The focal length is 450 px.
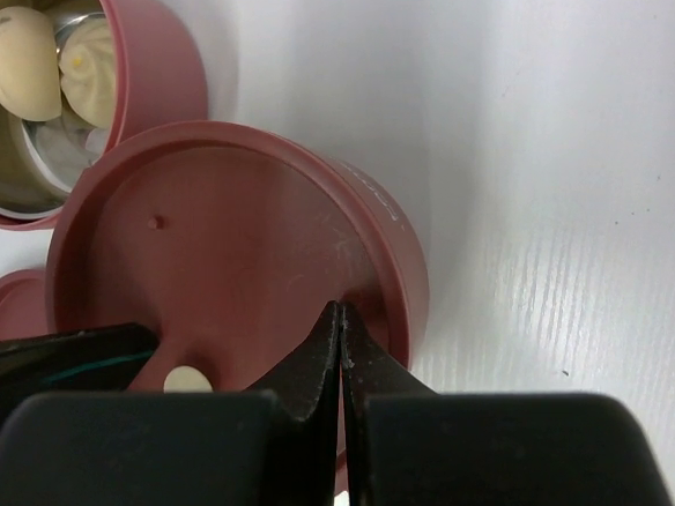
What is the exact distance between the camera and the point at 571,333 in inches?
8.48

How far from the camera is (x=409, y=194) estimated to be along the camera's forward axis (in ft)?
0.76

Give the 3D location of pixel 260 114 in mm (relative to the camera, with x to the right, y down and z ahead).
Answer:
(-43, -77, 252)

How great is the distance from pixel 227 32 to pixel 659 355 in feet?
0.91

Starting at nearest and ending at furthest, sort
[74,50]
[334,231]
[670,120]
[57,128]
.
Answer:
[334,231] → [670,120] → [74,50] → [57,128]

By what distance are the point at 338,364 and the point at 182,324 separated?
3.52 inches

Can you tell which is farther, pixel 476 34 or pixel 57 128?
pixel 57 128

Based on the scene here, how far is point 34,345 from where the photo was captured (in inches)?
5.75

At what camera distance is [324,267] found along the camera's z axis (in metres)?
0.15

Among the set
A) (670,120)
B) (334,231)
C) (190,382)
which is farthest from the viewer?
(670,120)

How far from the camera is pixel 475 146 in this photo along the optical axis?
220 mm

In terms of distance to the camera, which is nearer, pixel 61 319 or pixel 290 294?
pixel 290 294

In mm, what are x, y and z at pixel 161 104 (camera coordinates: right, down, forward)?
(-87, -74, 224)

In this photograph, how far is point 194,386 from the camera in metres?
0.17

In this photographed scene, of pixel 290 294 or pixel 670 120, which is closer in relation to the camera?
pixel 290 294

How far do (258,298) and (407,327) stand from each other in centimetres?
5.4

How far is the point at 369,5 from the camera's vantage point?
229 mm

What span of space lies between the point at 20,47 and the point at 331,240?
0.21 m

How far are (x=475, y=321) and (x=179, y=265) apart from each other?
0.477ft

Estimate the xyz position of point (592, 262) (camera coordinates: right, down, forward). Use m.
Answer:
(0.120, 0.005, 0.210)

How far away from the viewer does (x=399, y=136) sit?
23.1cm

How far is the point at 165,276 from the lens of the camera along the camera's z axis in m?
0.17

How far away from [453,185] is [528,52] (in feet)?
0.23
